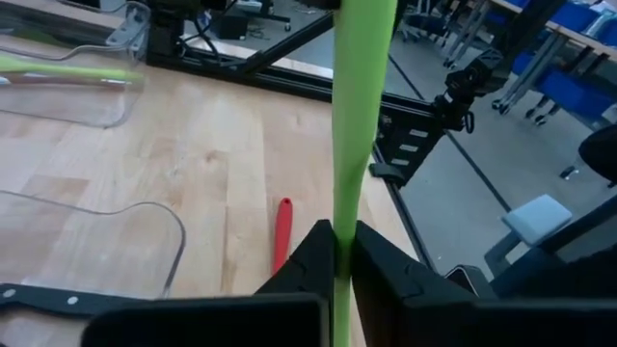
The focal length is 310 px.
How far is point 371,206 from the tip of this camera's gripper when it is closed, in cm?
31.1

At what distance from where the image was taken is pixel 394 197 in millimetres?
441

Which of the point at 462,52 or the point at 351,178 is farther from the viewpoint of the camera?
the point at 462,52

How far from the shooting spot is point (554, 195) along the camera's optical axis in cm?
238.8

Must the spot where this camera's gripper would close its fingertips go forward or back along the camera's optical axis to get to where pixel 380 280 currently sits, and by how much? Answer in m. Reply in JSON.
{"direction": "back", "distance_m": 0.041}

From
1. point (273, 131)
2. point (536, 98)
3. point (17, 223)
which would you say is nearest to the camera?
point (17, 223)

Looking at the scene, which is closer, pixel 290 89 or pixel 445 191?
pixel 290 89

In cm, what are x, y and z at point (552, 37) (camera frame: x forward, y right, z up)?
(299.5, 234.6, 135.5)

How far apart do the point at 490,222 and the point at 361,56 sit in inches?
83.10

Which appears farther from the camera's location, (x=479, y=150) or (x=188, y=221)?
(x=479, y=150)

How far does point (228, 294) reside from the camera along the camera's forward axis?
0.875 ft

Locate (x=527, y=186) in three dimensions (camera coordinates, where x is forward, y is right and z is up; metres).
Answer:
(2.364, 1.657, -0.075)

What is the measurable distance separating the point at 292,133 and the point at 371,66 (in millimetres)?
414

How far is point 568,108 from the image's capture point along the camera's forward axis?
292.5 centimetres

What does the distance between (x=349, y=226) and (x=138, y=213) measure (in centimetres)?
27.5

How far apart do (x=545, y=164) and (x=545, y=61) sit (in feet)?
3.639

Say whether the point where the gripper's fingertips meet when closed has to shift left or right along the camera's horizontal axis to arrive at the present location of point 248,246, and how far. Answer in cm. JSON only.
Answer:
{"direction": "left", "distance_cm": 7.2}

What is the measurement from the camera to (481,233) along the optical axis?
1.754 meters

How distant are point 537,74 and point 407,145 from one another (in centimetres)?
340.6

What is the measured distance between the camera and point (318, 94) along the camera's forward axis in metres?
0.591

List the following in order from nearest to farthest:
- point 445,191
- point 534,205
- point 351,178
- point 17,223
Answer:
point 351,178 → point 17,223 → point 534,205 → point 445,191

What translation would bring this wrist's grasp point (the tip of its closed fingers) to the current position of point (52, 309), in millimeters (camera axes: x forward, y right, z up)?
(100, -185, -71)

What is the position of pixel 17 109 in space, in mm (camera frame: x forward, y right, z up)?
(348, -330, 76)

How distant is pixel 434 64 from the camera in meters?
3.949

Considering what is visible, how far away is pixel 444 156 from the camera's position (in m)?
2.321

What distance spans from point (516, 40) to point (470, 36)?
386.7 cm

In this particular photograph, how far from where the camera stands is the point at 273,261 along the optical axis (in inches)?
11.98
